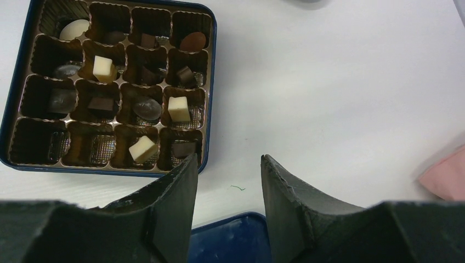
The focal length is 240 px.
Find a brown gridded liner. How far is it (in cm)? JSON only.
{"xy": [73, 141], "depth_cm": 23.1}
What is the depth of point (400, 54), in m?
0.334
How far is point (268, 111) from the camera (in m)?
0.299
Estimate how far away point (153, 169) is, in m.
0.221
